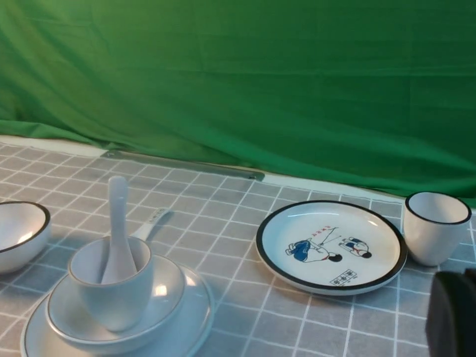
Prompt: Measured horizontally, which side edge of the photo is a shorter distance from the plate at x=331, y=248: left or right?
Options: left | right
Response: right

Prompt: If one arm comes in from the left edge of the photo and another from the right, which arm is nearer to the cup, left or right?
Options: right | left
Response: right

